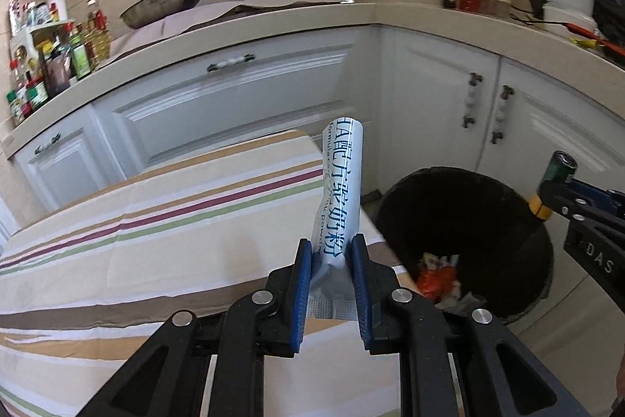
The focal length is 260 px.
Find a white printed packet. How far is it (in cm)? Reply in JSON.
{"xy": [332, 298], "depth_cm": 11.0}
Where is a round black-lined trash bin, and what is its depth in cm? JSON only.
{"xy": [440, 211], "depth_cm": 44.0}
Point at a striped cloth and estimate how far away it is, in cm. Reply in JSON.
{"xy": [194, 234], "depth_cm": 25.2}
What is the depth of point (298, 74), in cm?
65.6
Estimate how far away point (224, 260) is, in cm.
22.4
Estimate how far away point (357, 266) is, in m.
0.096
